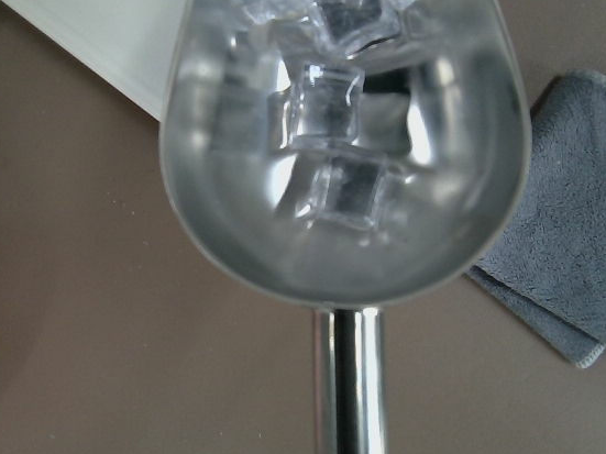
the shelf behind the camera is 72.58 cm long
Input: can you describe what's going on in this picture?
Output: a shiny metal scoop with a few clear, ice-like cubes in it is held over a brown surface. a folded grey cloth lies off to the right, and part of something flat and white shows at the top left.
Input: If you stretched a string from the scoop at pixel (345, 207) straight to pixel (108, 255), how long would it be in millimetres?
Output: 217mm.
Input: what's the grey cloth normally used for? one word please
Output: cleaning
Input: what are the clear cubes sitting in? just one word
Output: scoop
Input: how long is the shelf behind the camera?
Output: 72.58 cm
